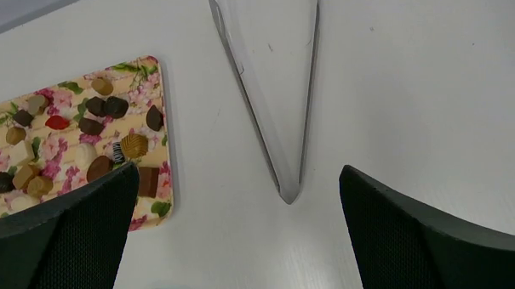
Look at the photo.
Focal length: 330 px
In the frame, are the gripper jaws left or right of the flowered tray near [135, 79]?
right
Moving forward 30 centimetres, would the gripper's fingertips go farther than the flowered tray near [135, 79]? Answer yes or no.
Yes.
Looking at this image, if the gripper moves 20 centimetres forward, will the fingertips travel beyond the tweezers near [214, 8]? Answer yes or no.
No.
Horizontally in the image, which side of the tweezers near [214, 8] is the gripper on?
right
